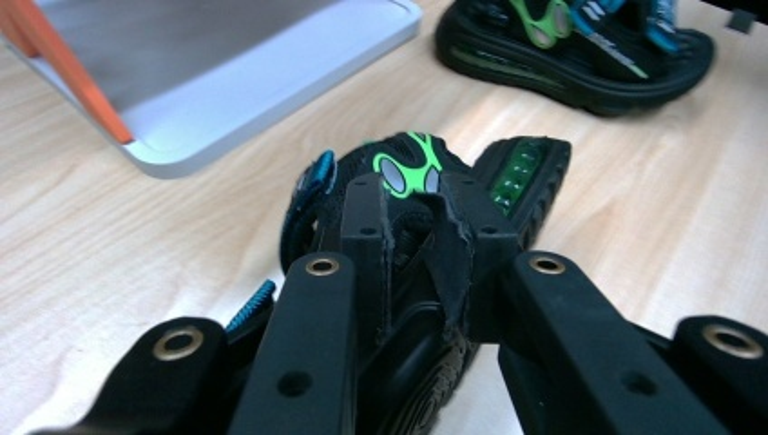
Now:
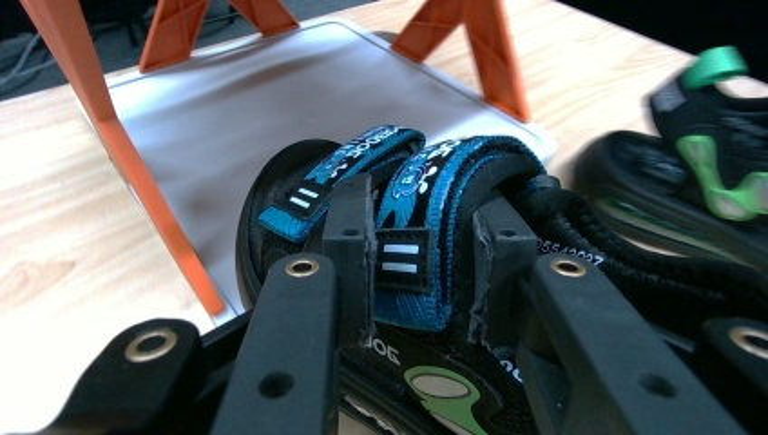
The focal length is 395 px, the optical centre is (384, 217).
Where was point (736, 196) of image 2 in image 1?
[541, 25]
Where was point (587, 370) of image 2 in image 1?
on the gripper
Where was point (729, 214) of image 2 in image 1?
[542, 43]
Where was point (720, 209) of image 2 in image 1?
[536, 39]
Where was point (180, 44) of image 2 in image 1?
out of view
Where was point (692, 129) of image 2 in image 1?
out of view
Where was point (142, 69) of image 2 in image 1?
out of view
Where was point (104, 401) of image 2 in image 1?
on the gripper
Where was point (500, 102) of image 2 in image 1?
out of view
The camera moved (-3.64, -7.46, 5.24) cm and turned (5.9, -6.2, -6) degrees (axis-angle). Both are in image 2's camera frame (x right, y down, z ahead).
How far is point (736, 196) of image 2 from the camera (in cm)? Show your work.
Match in image 1: (541, 25)
Lens distortion: small
With the camera's turn undone = (541, 25) rotated by (-5.9, 6.2, 6) degrees = (603, 84)
Disparity in x = 603 - 736 = -133 px
Pixels from centre = 603 - 384 = 219 px
Depth = (focal length * move right - pixels from centre * move ahead) / disparity = (395 * (-3.64) - 219 * 5.24) / (-133) = (-1437.8 - 1147.56) / (-133) = -2585.36 / (-133) = 19.4 cm
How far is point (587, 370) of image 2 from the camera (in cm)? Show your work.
Match in image 1: it moves with the camera, so can't triangulate
Depth by eye: about 5.5 cm
